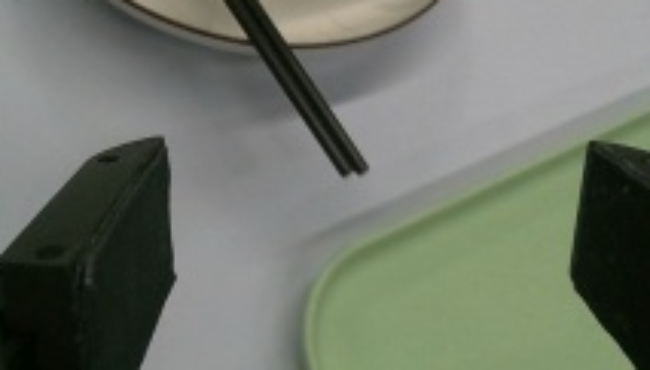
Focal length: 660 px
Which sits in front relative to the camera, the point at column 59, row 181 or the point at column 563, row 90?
the point at column 59, row 181
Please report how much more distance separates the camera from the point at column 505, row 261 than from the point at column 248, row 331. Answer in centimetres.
roughly 3.2cm
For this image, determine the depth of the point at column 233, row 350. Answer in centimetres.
roughly 20.2cm
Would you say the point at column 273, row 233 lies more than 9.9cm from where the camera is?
yes
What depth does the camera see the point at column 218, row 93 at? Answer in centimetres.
roughly 23.7cm
